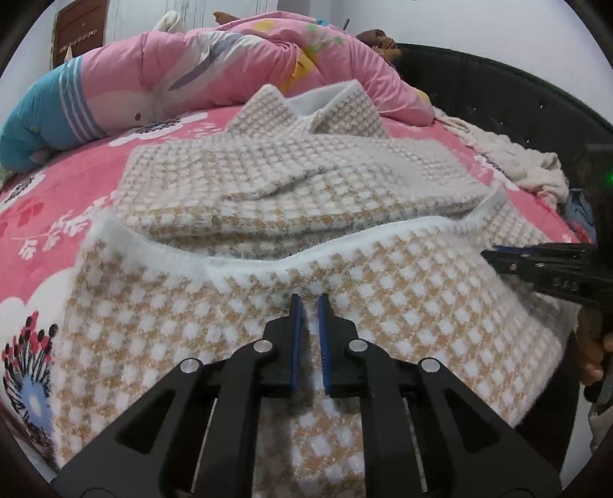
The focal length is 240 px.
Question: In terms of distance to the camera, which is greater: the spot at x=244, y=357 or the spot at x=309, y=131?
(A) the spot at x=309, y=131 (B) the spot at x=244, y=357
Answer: A

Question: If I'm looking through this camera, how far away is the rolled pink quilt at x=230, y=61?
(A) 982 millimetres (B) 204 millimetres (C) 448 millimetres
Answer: C

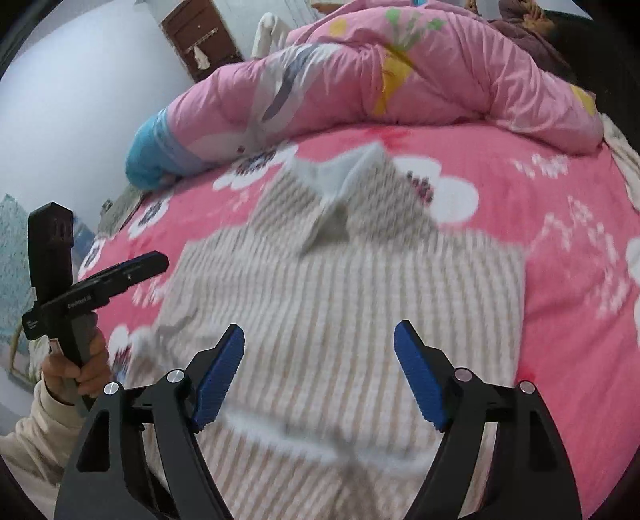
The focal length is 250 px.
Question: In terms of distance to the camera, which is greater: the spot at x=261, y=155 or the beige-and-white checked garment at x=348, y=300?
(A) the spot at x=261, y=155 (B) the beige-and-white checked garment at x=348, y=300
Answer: A

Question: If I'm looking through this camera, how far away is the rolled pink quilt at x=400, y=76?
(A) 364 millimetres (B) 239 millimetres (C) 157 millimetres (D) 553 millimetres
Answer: A

